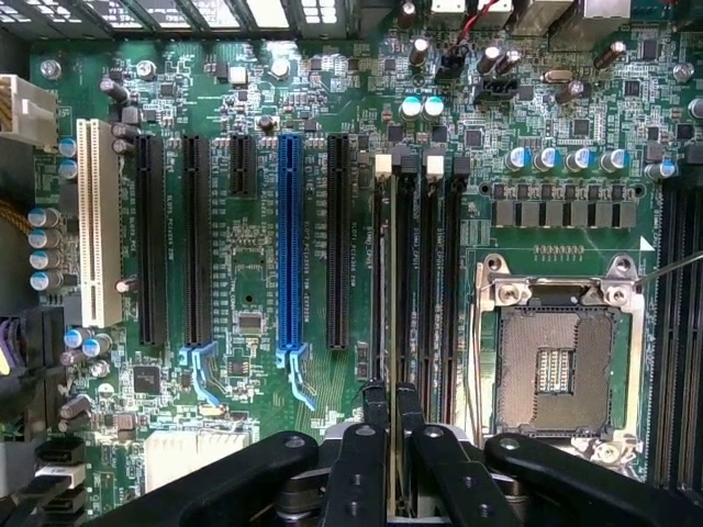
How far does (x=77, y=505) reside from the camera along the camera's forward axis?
0.193 meters

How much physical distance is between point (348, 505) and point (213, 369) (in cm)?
13.4

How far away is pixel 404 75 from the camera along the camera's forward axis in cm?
18.3

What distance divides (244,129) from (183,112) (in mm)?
27

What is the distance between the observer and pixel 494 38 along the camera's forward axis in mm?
180

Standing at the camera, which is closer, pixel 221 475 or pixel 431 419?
pixel 221 475

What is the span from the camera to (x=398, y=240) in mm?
185

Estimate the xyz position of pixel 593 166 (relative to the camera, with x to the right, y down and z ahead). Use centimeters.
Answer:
(10.4, -4.4, 18.3)

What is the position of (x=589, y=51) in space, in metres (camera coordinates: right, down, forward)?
(0.101, -0.092, 0.180)

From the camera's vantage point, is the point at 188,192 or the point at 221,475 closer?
the point at 221,475

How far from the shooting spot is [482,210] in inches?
7.30

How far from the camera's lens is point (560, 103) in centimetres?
18.2

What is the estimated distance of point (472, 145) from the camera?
0.184 meters

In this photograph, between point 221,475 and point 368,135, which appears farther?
point 368,135

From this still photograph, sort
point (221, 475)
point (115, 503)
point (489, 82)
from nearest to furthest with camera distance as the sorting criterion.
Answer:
point (221, 475) → point (489, 82) → point (115, 503)

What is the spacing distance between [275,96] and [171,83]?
4.5 cm

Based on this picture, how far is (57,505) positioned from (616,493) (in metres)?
0.221

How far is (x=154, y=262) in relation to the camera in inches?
7.30

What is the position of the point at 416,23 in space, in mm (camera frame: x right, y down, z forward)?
(28, -103, 180)

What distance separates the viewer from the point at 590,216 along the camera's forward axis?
181 mm

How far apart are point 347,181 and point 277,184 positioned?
0.096 feet

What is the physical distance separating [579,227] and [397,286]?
0.082 metres

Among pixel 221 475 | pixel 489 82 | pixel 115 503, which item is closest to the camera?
pixel 221 475
